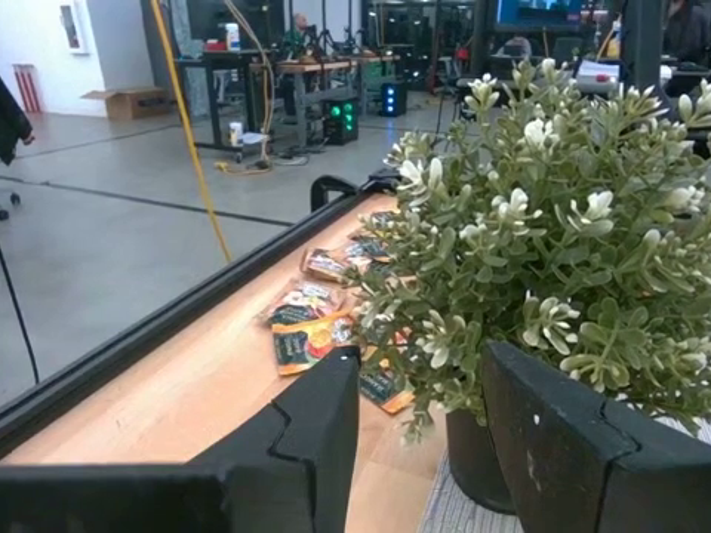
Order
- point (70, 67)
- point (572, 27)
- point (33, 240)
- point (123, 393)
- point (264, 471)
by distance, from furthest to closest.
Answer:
point (70, 67) > point (33, 240) > point (572, 27) > point (123, 393) > point (264, 471)

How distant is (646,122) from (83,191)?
12.900 feet

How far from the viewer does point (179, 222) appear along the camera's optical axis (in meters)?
2.93

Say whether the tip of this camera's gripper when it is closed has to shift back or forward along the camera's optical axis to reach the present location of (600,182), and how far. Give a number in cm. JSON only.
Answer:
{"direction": "forward", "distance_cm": 5.8}

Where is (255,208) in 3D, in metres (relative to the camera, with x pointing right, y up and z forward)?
(-0.646, 0.379, 3.145)

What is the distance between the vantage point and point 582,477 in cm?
6.1

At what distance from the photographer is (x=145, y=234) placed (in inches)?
109.24

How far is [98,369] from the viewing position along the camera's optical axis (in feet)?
1.25

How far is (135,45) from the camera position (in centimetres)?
564.6

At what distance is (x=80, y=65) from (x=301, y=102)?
3161 mm

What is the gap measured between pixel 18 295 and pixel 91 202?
1.26 metres

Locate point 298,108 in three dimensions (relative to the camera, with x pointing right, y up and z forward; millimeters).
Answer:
(-470, 1310, 4013)

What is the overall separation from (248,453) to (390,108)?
5.37 m

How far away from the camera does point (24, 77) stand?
5546 millimetres

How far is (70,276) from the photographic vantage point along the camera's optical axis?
7.693 feet

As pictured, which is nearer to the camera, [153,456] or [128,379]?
[153,456]

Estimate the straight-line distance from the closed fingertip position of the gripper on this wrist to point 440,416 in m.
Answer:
0.24

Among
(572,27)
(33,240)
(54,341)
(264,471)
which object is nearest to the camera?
(264,471)

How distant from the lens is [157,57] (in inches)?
227.54

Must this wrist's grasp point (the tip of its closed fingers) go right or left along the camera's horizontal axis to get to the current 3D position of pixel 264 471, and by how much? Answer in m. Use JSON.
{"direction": "left", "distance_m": 0.022}

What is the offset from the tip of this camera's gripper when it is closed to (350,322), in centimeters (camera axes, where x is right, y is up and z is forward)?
(-1.8, -3.0, 32.1)

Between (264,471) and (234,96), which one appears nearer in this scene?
(264,471)

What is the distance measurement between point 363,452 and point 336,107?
448.9cm

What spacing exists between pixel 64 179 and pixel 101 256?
1659mm

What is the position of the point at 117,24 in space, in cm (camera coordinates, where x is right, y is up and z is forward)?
(-267.5, 272.9, 547.6)

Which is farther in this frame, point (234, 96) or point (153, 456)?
point (234, 96)

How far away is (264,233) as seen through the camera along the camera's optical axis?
276.0 centimetres
